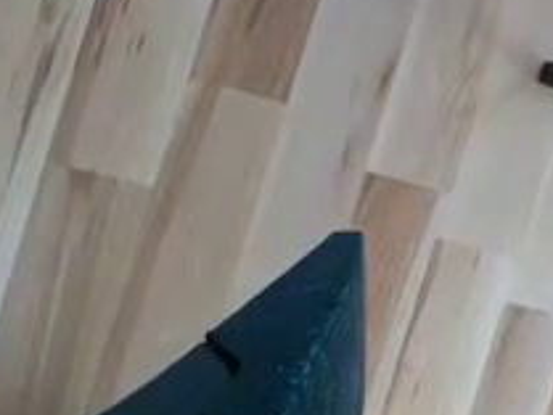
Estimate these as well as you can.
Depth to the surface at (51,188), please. I'd estimate 14 inches.
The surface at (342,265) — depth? 4 inches from the camera.
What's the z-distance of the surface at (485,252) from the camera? 16 inches or so.
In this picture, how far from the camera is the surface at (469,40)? Around 15 inches.
